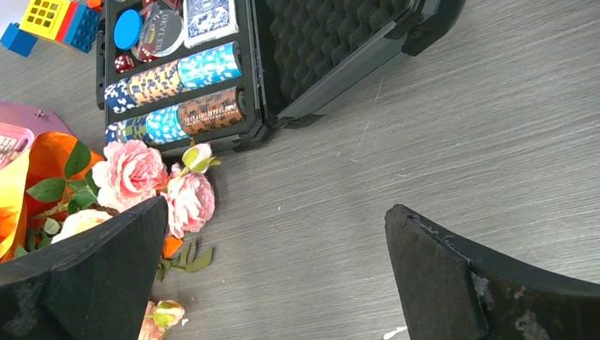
In the comparison between the spot at <406, 53> and the spot at <170, 10>, the closer to the camera is the spot at <406, 53>.
The camera depth at the spot at <183, 138> is 16.0 inches.
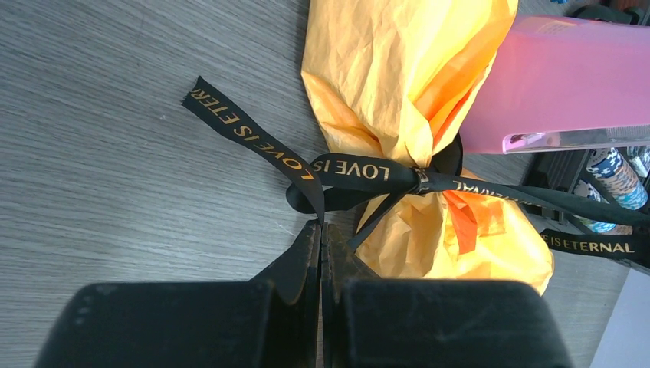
In the comparison between the spot at <140, 87> and the spot at <379, 251>, the closer to the camera is the spot at <140, 87>.
The camera depth at the spot at <190, 217> is 8.3 inches.
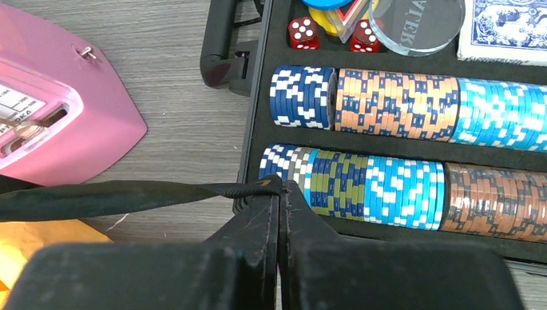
In the comparison between the spot at <537, 105> and the spot at <196, 148>, the closer to the camera is the spot at <537, 105>.
The camera depth at the spot at <465, 47> is 7.9 inches.
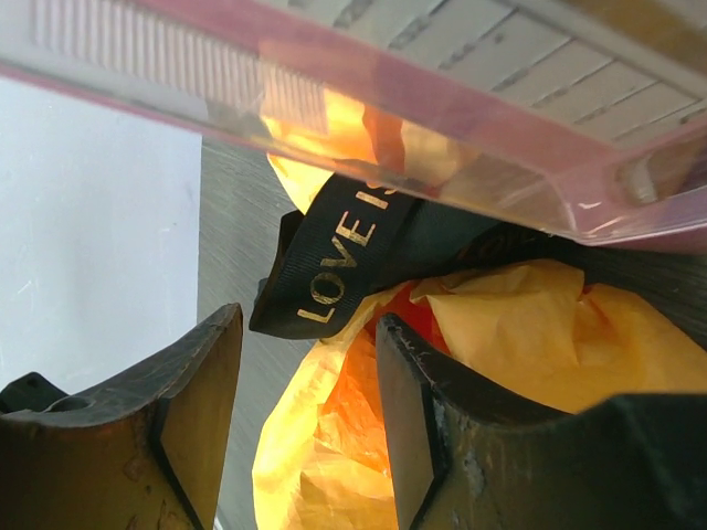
In the comparison between the spot at <264, 499> and the spot at <67, 346>, the closer to the camera is the spot at <264, 499>.
The camera depth at the spot at <443, 295> is 5.5 inches.
